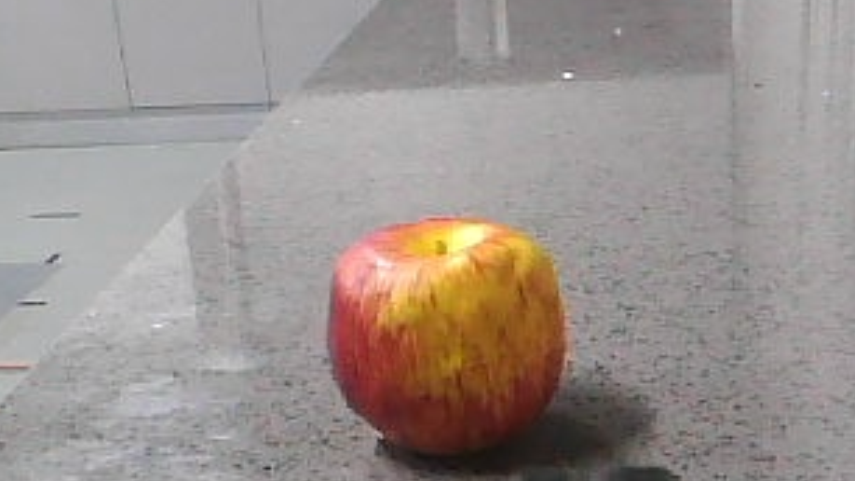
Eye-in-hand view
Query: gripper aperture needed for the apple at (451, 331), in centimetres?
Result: 7.1
